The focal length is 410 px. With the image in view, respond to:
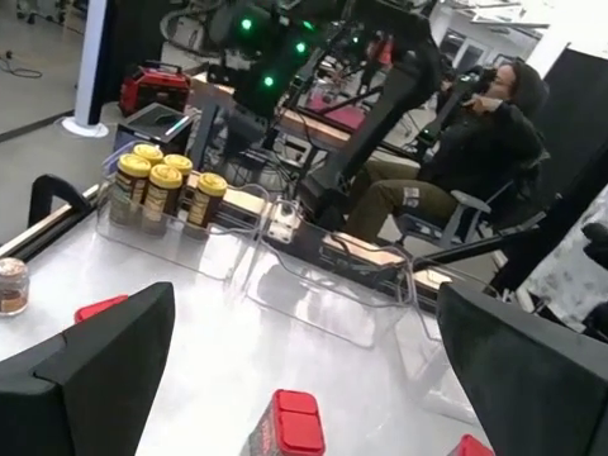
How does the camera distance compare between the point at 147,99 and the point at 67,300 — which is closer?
the point at 67,300

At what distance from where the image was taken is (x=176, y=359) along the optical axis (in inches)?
19.19

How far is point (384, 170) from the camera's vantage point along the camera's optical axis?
73.15 inches

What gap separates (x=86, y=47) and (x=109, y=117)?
61.8 cm

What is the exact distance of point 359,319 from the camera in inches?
27.27

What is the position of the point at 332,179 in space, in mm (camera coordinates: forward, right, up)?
(719, 48, 84)

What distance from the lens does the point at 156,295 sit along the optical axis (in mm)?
92

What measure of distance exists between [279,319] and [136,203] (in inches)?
11.38

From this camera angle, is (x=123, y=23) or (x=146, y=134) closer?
(x=146, y=134)

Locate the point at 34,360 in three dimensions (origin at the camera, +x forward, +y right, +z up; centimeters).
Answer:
(6.0, -4.2, -2.1)

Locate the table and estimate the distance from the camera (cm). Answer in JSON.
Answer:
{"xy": [295, 369], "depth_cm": 55.2}

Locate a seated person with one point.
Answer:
(460,141)

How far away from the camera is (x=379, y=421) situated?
53.7 cm

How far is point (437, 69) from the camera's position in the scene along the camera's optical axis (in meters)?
0.65

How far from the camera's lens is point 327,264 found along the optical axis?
0.79 meters

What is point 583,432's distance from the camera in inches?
2.60

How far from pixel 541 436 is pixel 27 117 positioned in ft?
10.76

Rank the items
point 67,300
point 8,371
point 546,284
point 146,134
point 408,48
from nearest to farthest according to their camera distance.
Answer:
point 8,371
point 67,300
point 408,48
point 146,134
point 546,284

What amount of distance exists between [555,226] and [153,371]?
77.1cm
